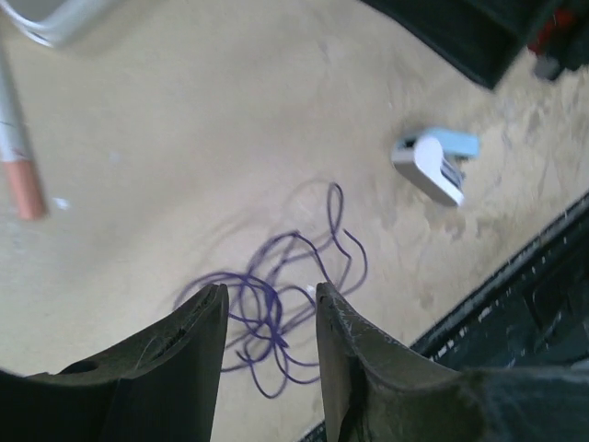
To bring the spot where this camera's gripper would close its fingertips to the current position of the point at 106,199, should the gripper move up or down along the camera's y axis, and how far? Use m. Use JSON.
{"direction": "up", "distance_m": 0.039}

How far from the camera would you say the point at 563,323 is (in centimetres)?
38.2

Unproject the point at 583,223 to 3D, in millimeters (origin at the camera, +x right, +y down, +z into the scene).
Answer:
(283, 2, 386)

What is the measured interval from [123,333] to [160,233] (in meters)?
0.07

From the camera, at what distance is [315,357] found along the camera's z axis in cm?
29.1

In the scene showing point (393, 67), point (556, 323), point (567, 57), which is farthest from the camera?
point (556, 323)

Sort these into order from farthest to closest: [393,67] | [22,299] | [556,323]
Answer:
[556,323] > [393,67] > [22,299]

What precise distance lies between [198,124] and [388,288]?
18.6 cm

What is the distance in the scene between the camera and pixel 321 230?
0.28m

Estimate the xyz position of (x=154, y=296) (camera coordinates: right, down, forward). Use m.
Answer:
(-0.086, 0.046, 0.241)

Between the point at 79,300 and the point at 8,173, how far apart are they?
78 mm

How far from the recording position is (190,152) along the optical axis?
240mm

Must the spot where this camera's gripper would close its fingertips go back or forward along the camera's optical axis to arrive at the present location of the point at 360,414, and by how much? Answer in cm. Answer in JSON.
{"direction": "back", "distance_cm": 8.6}

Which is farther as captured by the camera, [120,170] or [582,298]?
[582,298]

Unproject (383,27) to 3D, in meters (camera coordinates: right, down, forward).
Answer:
(0.063, -0.137, 0.280)

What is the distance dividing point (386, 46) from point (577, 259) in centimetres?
27.9

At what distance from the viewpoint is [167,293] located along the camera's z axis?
244mm

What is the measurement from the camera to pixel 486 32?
153 millimetres

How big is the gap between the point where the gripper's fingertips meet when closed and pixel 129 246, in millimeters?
123

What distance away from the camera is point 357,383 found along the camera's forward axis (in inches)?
2.55

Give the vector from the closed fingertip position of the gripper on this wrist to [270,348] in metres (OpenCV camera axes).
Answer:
(-0.008, 0.063, 0.128)

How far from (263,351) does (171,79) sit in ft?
0.61

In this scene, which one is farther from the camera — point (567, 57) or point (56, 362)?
point (56, 362)

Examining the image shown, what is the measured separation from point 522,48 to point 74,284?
244 mm

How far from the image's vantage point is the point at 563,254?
376 millimetres

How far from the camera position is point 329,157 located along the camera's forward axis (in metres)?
0.28

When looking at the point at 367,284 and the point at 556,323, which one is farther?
the point at 556,323
